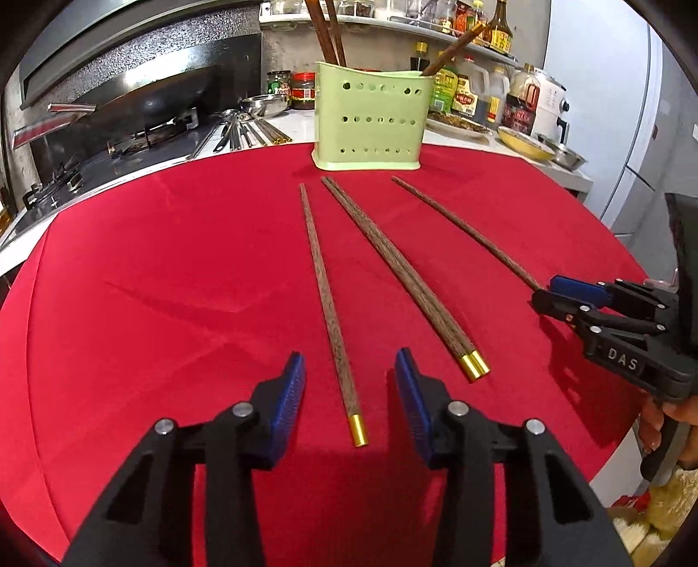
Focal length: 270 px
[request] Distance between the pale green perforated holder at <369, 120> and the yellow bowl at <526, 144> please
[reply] 20.3 in
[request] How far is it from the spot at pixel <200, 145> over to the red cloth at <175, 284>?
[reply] 15.1 in
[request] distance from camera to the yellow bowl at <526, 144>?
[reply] 19.4 in
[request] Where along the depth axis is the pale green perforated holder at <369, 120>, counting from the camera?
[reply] 10.5 in
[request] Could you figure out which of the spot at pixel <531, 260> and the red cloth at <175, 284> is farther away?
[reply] The spot at pixel <531, 260>
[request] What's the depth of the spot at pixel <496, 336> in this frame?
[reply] 6.2 in
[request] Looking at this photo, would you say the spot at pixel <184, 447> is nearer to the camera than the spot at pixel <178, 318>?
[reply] Yes
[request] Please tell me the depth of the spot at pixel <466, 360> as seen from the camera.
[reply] 5.5 in
